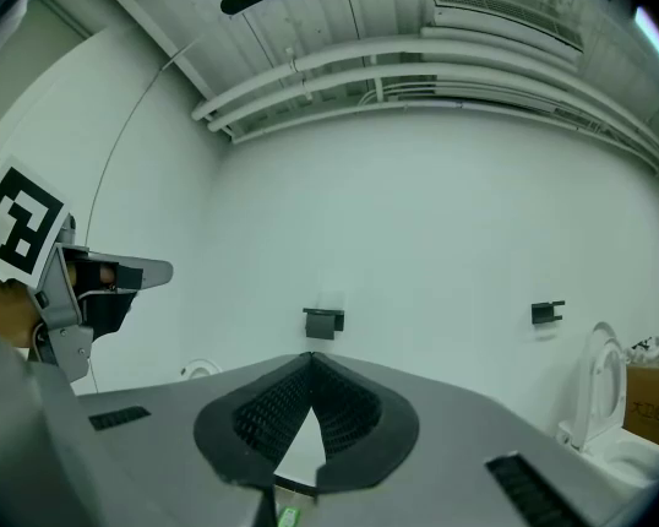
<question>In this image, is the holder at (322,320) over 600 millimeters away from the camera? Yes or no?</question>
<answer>yes</answer>
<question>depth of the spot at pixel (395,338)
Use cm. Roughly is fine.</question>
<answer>77 centimeters</answer>
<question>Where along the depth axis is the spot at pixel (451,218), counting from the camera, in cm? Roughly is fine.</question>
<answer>85 centimeters</answer>
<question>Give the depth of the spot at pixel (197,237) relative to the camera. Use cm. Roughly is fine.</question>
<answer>126 centimeters</answer>
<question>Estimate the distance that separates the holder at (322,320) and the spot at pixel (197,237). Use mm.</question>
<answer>1211 millimeters</answer>
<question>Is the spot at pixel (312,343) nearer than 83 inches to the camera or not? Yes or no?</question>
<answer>yes</answer>
